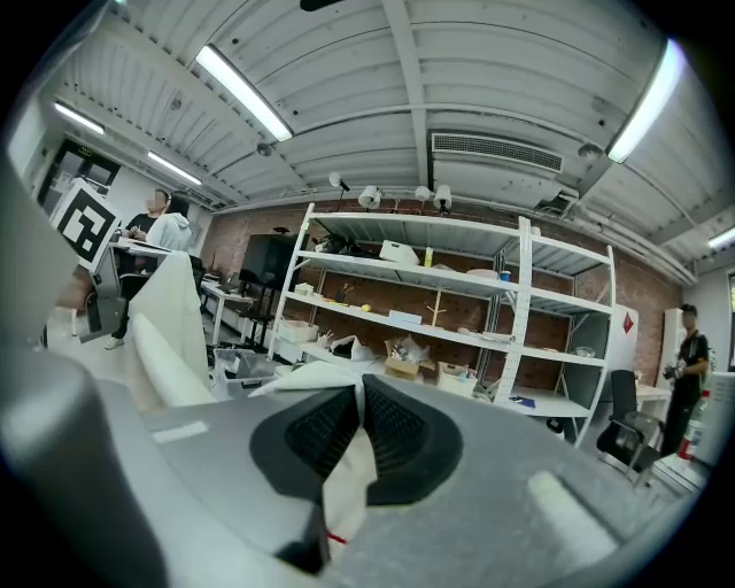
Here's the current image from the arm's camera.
Operator: In this picture, how far from the camera is the spot at (x=225, y=159) (metres)? Number only.
Robot: 1.97
Operator: Answer this for the image: the spot at (x=521, y=246) closer to the camera than the spot at (x=296, y=164)? Return a boolean.
Robot: True
Operator: Where along the depth axis is the spot at (x=346, y=284), counting from the camera (metres)? Number only.
Robot: 2.08
Operator: Which is farther away in this picture, the spot at (x=411, y=380) or the spot at (x=317, y=347)?
Robot: spot at (x=317, y=347)
Operator: From this vantage point, how far off is the spot at (x=378, y=163) (metres)? Number only.
Robot: 1.92
